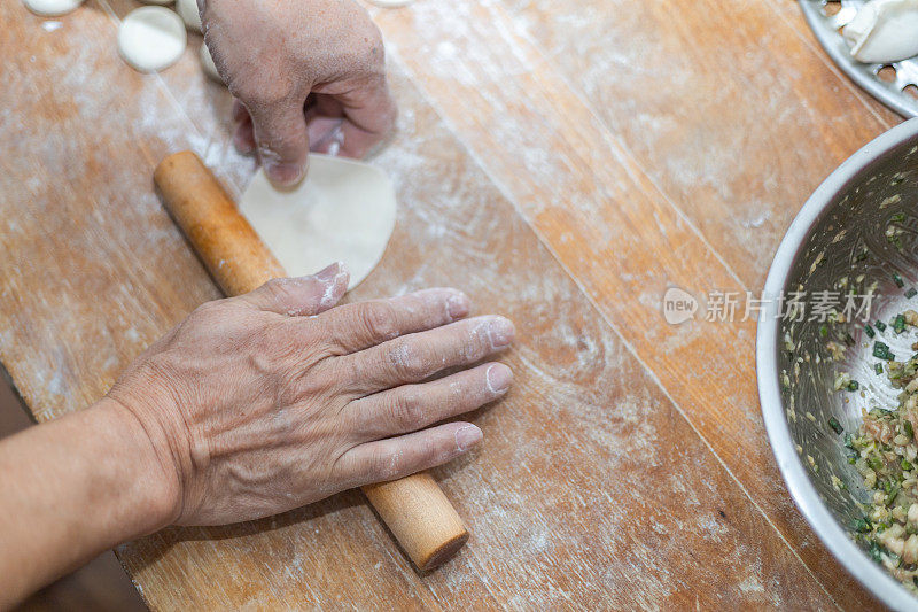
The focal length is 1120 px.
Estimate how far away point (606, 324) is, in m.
0.563
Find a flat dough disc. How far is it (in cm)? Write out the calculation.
Location: (325, 217)
Edge pixels: (247, 217), (394, 216)
Span in the image = sqrt((394 - 247)^2 + (217 - 216)^2) = 147 px
Actual span: about 7.6 cm
Distance = focal length * actual span / span in the image = 1120 * 7.6 / 147 = 57.9 cm
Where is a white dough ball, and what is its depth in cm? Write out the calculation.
Location: (152, 38)
Edge pixels: (118, 47), (184, 29)
Span in the image = sqrt((184 - 118)^2 + (47 - 29)^2) = 68 px
Actual span: about 3.7 cm
Distance = focal length * actual span / span in the image = 1120 * 3.7 / 68 = 60.9 cm
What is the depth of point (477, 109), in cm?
59.9
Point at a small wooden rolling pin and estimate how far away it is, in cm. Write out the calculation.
Location: (247, 274)
Edge pixels: (168, 157), (446, 557)
Span in the image = sqrt((446 - 168)^2 + (557 - 157)^2) = 487 px
Actual span: about 23.8 cm
Distance = focal length * actual span / span in the image = 1120 * 23.8 / 487 = 54.7 cm
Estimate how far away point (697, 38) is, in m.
0.603
